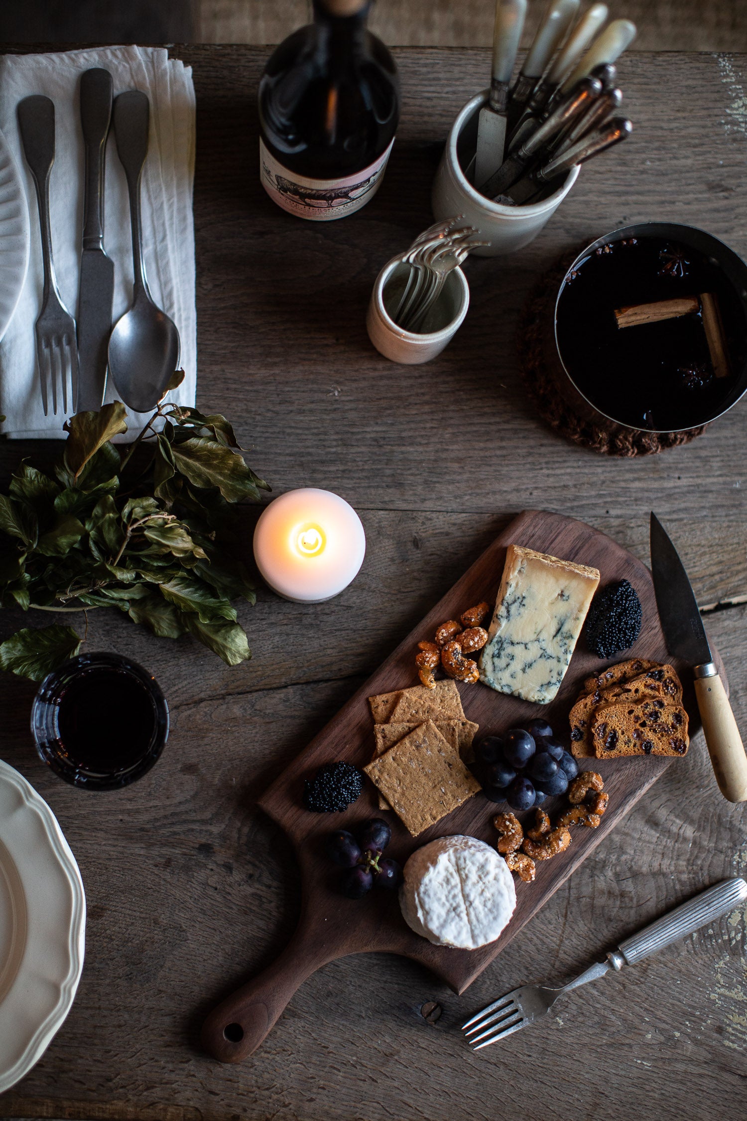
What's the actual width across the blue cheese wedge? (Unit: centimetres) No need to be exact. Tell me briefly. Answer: About 6 cm across.
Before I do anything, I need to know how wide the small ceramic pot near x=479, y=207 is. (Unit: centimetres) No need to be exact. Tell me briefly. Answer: Close to 9 cm.
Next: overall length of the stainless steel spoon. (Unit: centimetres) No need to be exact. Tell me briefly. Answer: 21 cm, roughly.
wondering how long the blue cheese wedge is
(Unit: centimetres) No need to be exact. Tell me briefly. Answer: 10 cm.
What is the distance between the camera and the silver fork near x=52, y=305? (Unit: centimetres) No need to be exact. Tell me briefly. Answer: Estimated at 61 cm.
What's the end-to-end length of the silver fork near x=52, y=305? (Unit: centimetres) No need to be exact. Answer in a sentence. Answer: My estimate is 20 cm.
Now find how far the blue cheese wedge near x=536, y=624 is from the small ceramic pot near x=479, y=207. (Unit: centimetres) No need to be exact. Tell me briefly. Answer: 27 cm
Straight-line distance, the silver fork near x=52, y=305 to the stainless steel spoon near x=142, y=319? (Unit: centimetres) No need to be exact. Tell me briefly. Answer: About 6 cm apart.
